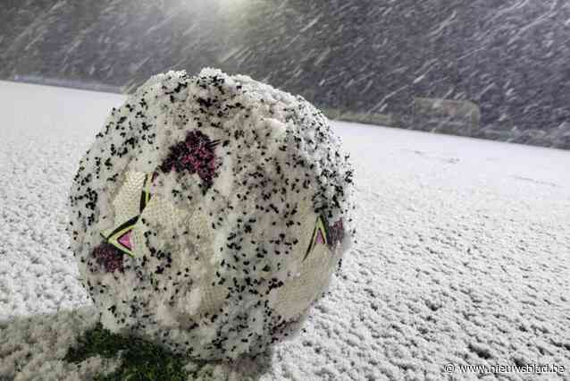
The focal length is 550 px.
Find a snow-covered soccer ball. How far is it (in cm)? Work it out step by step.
Position in the image: (210, 214)
Edge pixels: (119, 332), (301, 98)
Span in pixels = √((301 − 119)² + (332 − 98)²) = 296 px
Physical span ≈ 22.8 cm
Depth = focal length × physical span ÷ span in pixels = 550 × 22.8 ÷ 296 = 42.4 cm
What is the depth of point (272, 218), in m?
0.408
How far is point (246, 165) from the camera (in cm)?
40.8
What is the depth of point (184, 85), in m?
0.438
